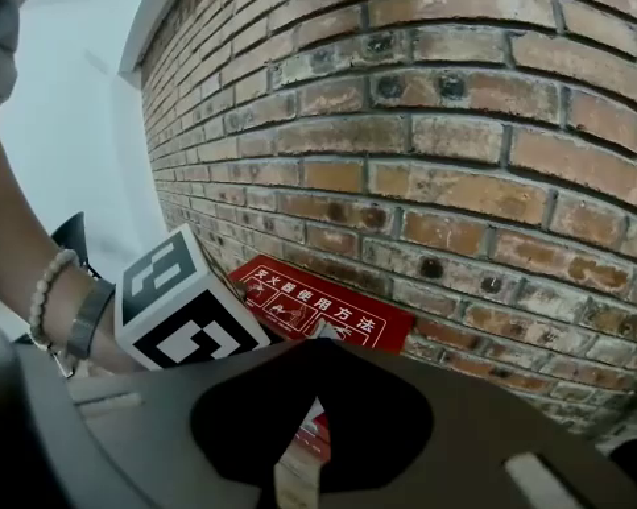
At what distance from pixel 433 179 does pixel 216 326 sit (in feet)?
0.884

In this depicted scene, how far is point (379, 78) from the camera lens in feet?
0.655

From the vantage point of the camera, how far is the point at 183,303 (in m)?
0.084

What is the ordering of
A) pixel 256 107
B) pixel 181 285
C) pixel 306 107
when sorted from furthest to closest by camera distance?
1. pixel 256 107
2. pixel 306 107
3. pixel 181 285

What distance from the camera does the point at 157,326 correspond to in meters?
0.079

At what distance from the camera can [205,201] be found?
62.0 centimetres

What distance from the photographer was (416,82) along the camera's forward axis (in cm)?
17.9

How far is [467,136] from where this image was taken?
6.91 inches

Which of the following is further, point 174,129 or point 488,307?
point 174,129

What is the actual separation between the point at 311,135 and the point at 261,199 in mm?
197

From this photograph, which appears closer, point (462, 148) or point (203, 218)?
point (462, 148)

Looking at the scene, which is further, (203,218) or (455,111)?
(203,218)

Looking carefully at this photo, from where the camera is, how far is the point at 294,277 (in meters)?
0.389

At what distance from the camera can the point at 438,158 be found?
8.15 inches

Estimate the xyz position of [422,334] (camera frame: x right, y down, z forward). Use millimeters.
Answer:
(188, 146, 325)

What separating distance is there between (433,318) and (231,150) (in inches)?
21.97

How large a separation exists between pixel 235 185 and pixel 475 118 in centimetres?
50.3

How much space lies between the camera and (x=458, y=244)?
0.234 meters

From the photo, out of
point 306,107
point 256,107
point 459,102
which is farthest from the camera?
point 256,107

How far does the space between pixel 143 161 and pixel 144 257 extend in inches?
55.29

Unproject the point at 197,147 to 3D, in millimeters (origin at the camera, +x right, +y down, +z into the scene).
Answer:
(-387, -338, 525)

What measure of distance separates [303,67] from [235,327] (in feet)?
1.214

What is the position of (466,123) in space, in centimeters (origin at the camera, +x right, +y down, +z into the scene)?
(17.0, -14.9, 17.0)
